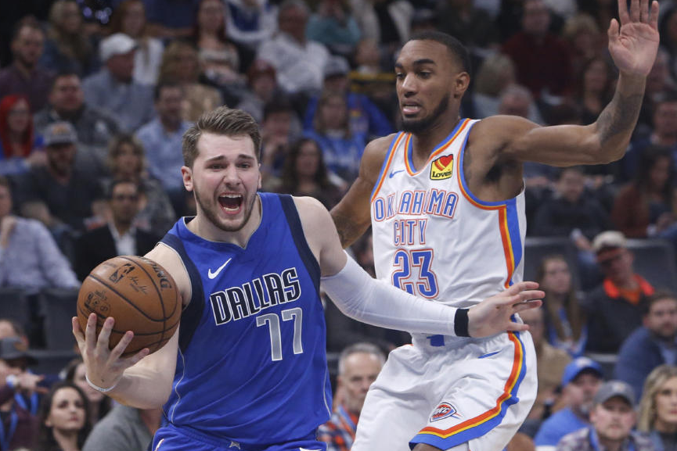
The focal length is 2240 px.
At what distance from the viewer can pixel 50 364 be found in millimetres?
15525

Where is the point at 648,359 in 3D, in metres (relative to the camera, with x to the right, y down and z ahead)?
(2.36, 1.02, 17.06)

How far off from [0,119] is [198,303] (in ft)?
35.7

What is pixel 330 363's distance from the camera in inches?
634

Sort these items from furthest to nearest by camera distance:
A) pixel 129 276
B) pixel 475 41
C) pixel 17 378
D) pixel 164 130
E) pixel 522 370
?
1. pixel 475 41
2. pixel 164 130
3. pixel 17 378
4. pixel 522 370
5. pixel 129 276

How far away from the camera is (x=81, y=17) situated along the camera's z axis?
21.7 meters

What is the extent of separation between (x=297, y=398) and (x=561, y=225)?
511 inches

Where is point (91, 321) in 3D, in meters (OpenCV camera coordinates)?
(-0.75, 0.29, 6.84)

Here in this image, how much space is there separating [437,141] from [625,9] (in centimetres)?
114

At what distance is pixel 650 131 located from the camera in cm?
2508

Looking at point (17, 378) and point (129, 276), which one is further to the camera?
point (17, 378)

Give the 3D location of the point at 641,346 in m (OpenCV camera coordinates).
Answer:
(2.31, 0.92, 17.11)

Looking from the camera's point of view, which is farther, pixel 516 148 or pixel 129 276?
pixel 516 148

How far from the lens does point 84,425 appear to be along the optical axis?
12.9 m

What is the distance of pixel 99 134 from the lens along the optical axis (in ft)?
64.0

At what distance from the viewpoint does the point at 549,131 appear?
9.18 meters

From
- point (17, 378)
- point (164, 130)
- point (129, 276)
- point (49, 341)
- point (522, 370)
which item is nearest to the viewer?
point (129, 276)

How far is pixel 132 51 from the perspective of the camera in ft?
68.5

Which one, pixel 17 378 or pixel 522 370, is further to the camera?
pixel 17 378

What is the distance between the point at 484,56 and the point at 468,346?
1659cm

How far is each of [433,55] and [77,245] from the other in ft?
25.0

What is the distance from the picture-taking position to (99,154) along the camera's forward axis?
19.0 metres

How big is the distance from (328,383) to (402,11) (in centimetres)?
1809
